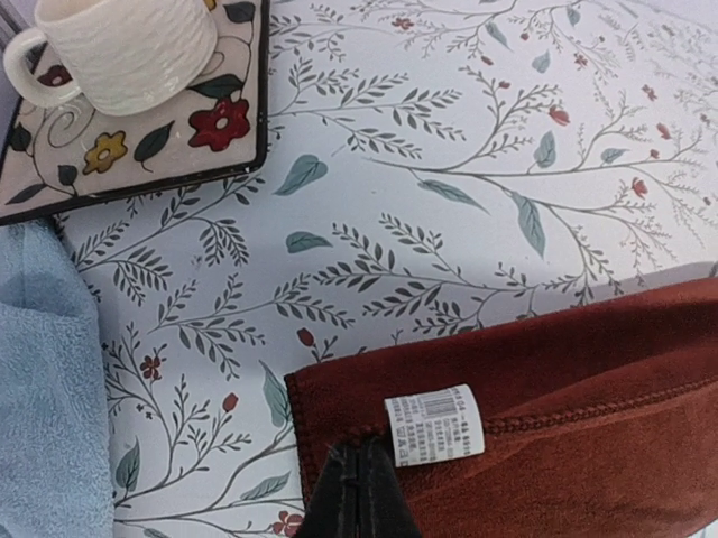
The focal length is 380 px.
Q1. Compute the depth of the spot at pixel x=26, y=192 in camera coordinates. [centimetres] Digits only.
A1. 18.7

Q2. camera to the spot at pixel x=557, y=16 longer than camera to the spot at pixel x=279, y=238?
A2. yes

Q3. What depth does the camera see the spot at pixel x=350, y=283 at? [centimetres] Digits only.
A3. 18.9

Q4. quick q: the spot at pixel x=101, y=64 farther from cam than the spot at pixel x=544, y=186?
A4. no

